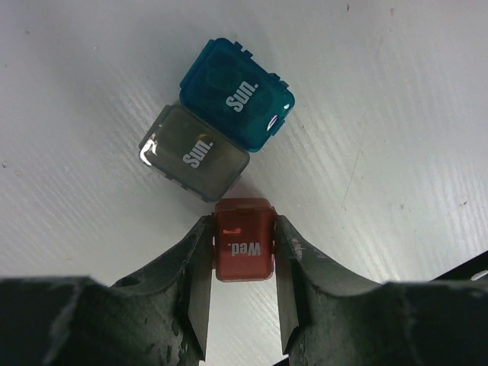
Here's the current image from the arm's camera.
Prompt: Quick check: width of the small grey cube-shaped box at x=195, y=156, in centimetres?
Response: Roughly 2.6 centimetres.

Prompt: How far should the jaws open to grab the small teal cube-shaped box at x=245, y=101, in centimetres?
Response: That'd be about 2.8 centimetres.

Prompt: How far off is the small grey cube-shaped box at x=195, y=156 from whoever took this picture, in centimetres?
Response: Maybe 11.8 centimetres.

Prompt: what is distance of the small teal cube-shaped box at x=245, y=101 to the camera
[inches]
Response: About 4.4 inches.

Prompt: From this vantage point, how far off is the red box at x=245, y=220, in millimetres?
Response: I'd estimate 131 millimetres.

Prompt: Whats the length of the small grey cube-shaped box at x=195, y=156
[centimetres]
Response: close to 3.9 centimetres

